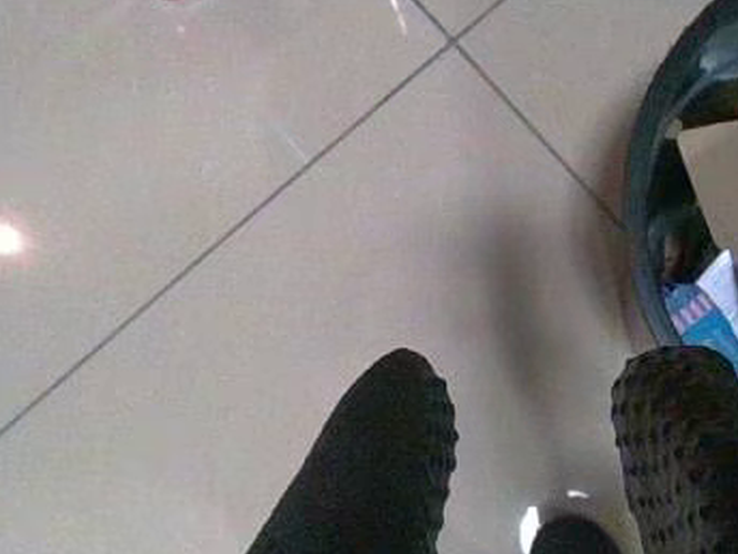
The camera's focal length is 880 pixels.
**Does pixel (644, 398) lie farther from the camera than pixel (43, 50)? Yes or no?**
No

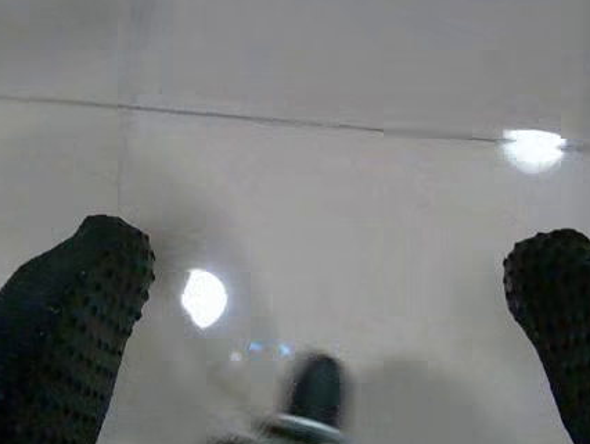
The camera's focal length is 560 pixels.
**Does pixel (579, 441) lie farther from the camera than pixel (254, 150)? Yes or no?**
No

